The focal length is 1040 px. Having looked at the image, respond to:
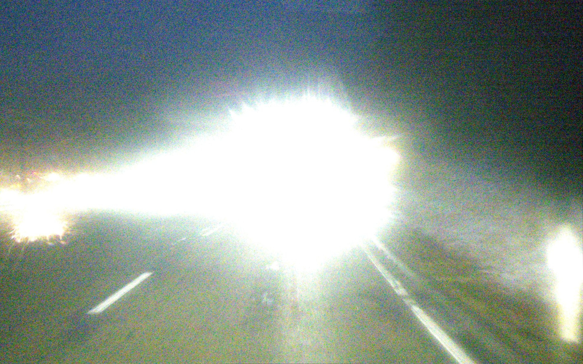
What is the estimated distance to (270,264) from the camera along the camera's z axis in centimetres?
1647

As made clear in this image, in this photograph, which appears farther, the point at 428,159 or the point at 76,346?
the point at 428,159

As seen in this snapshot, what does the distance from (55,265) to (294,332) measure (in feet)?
23.5

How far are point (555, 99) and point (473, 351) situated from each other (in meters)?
17.7

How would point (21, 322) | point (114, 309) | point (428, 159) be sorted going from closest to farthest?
point (21, 322) < point (114, 309) < point (428, 159)

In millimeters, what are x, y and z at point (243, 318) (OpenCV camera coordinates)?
(-478, 1360, 10476)

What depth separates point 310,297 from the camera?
11982 millimetres

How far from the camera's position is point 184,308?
1109cm

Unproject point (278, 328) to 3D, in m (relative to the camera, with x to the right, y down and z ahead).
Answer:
(-0.12, 1.36, 9.69)

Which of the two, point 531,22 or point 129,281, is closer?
point 129,281

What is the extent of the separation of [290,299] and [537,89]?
17546 mm

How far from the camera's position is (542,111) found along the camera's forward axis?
1194 inches

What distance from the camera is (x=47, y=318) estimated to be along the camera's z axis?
33.9 ft

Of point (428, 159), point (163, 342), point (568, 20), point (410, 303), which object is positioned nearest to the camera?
point (163, 342)

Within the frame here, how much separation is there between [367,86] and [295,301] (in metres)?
51.1

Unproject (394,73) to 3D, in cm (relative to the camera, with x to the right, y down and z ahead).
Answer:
(610, -640, 6174)

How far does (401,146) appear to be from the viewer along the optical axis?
204 ft

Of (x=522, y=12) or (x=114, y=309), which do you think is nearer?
(x=114, y=309)

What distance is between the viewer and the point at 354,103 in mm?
62026

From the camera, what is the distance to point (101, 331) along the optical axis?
9384 mm

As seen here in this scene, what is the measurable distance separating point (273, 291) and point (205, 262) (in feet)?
13.7

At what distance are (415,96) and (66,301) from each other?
51389 millimetres

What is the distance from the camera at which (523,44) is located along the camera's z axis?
93.5ft
